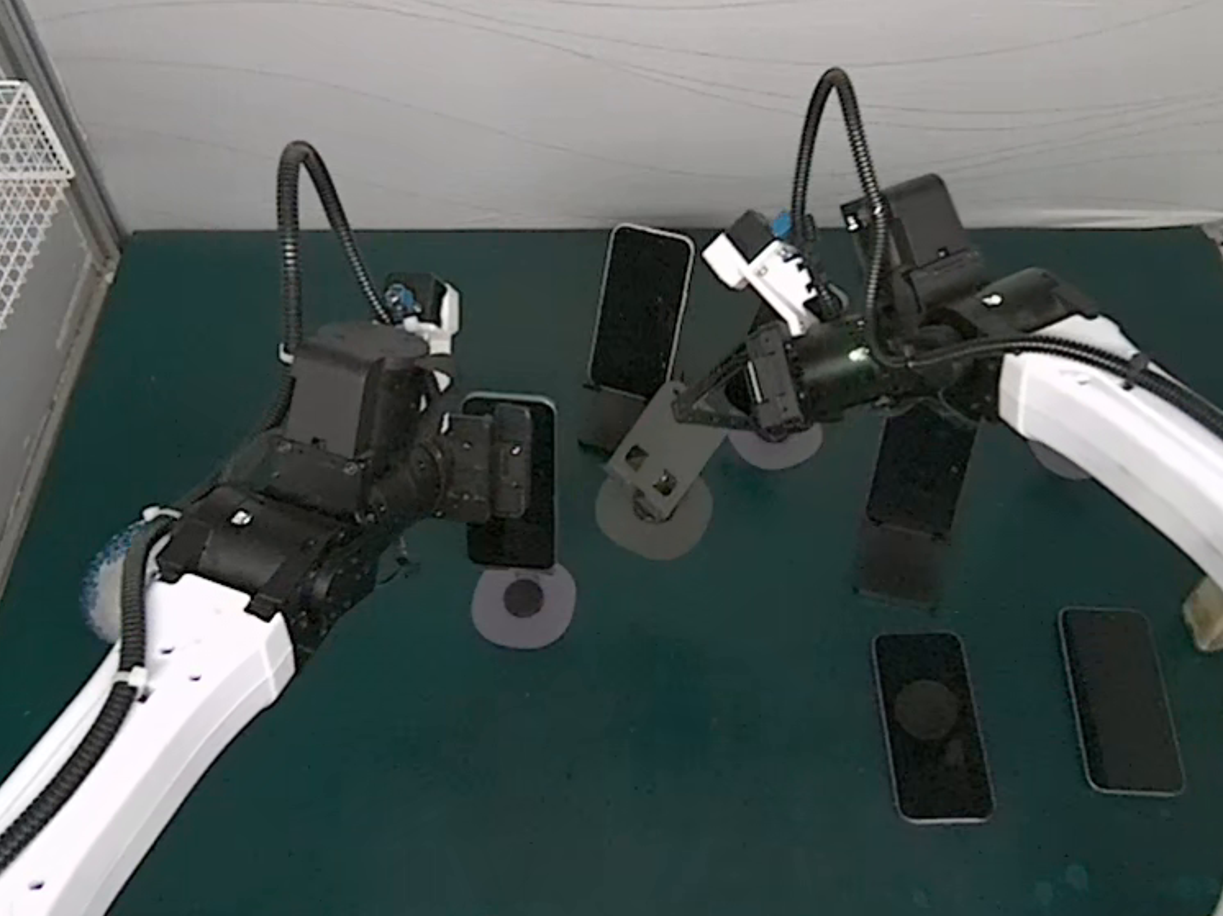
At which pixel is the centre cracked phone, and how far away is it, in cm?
(935, 746), 90.1 cm
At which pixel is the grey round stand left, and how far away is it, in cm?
(520, 605), 97.6 cm
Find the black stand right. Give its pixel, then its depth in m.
(884, 569), 1.011 m
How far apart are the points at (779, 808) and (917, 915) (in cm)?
11.5
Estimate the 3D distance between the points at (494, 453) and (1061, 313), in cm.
33.6
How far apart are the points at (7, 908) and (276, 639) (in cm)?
14.0
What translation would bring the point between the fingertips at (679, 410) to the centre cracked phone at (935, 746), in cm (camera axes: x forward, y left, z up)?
7.3, -19.5, -25.7
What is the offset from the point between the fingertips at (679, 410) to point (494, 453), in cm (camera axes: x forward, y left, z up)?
-10.1, 11.6, -2.0
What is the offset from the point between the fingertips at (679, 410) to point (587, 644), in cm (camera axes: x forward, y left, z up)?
12.3, 6.8, -19.3
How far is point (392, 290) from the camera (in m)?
0.68
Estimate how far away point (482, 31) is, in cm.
110.1
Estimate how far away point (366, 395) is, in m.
0.58
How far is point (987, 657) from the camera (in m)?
0.94
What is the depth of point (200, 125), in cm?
114.5
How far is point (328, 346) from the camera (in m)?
0.59
